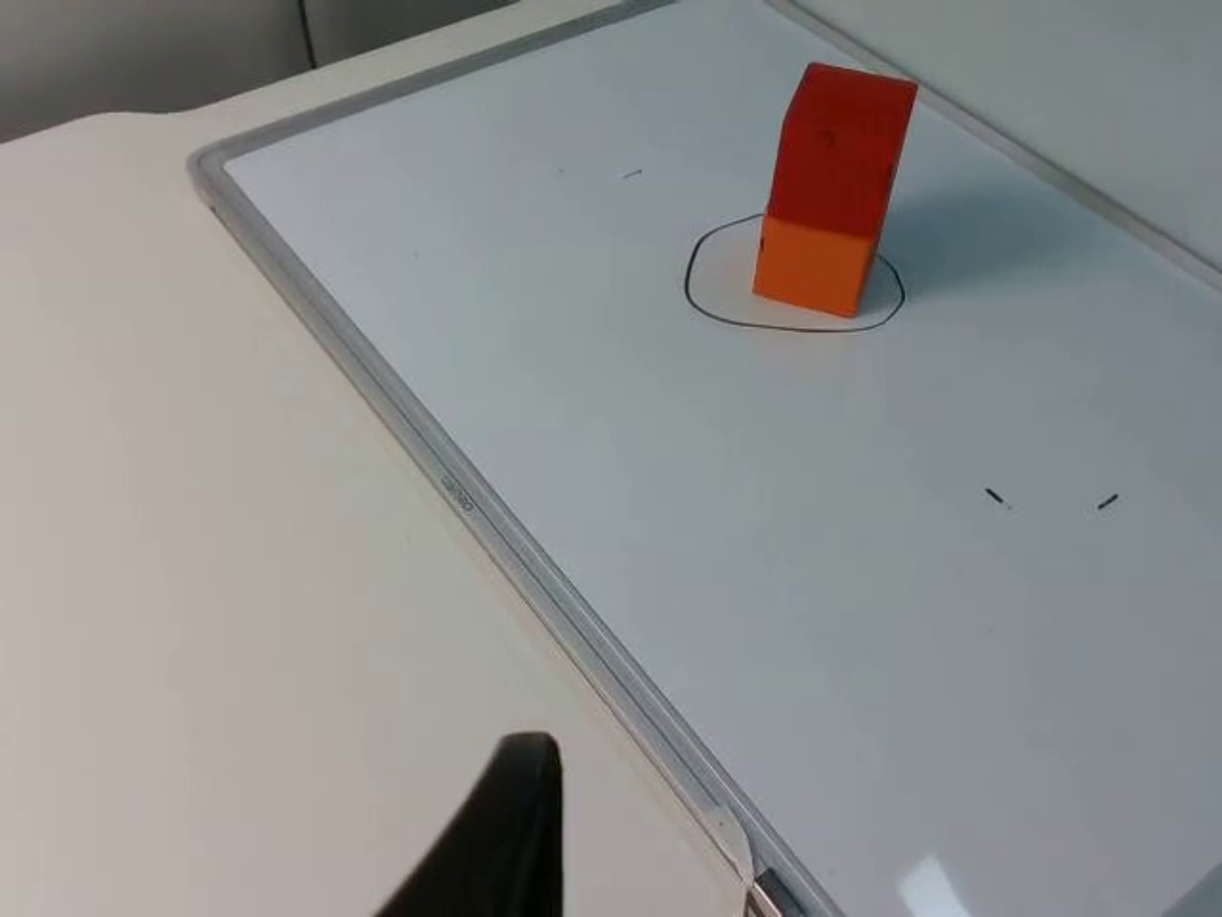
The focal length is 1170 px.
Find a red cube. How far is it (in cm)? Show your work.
Position in the image: (841, 149)
Edge pixels: (799, 306), (859, 71)
Apparent size = √((859 − 799)² + (306 − 71)²) = 243 px
Actual size ≈ 10.8 cm
Depth = focal length × actual size / apparent size = 1170 × 10.8 / 243 = 52.0 cm
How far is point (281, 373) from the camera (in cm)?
54.8
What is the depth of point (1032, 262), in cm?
59.9
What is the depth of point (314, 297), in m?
0.58
